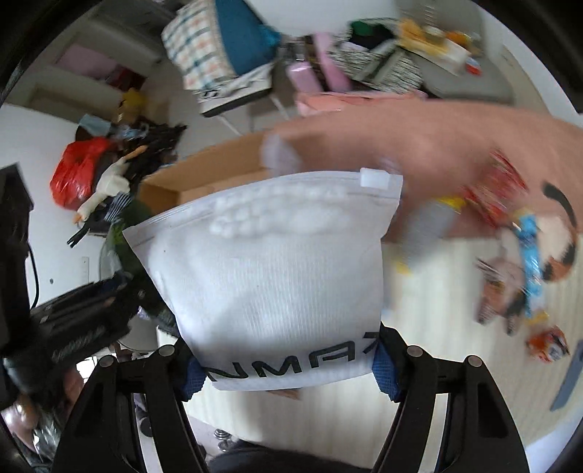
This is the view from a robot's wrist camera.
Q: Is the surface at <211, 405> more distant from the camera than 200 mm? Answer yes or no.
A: yes
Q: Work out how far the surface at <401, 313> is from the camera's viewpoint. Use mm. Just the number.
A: 236
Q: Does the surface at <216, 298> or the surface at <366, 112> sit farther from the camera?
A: surface at <366, 112>
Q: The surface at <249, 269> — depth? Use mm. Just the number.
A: 74
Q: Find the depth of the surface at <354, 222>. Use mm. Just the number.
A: 74
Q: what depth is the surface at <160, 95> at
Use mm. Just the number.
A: 2071
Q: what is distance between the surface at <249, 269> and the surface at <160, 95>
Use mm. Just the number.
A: 3289
